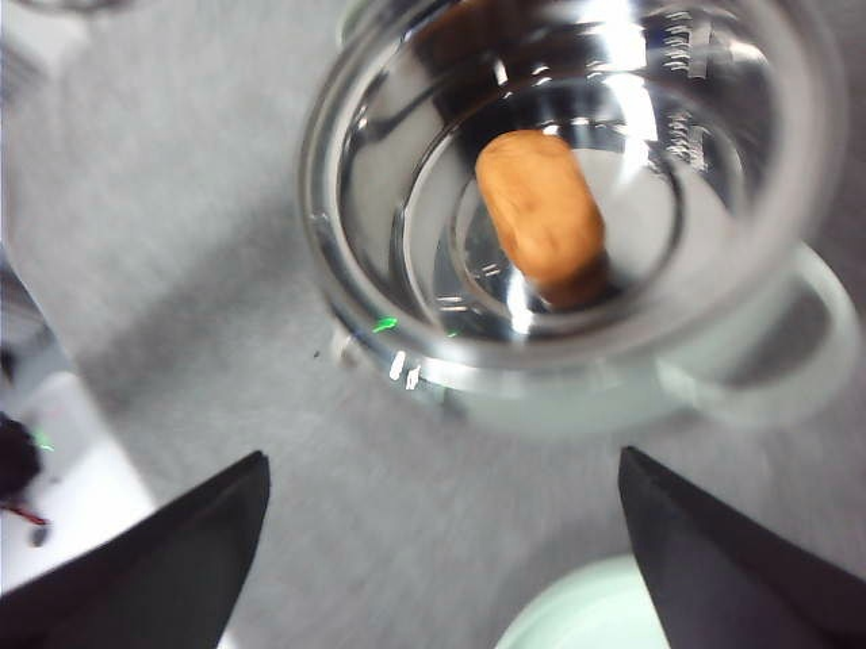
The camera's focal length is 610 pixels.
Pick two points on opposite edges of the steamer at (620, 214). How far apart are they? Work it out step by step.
Actual size: about 21.8 cm
Edges: (302, 214), (820, 214)
Size in the image = 820 - 302 = 518 px
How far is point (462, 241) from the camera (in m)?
0.363
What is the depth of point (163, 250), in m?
0.506
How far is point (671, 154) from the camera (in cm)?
33.8
